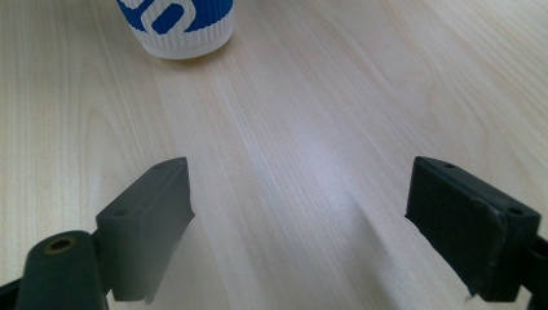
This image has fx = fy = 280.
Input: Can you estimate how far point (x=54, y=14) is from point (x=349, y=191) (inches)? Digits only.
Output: 9.1
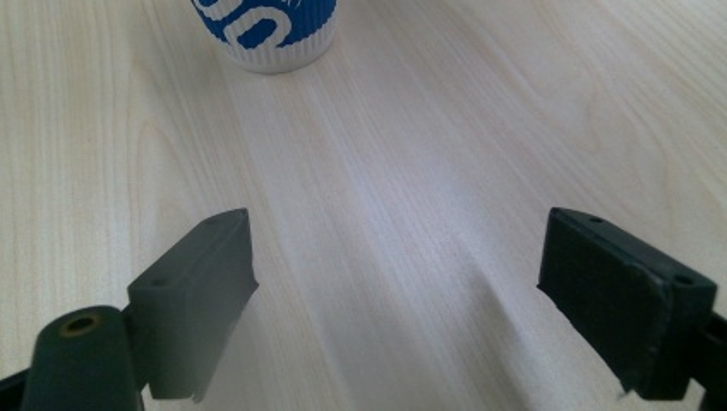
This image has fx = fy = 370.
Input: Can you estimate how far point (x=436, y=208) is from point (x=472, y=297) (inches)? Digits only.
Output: 1.4
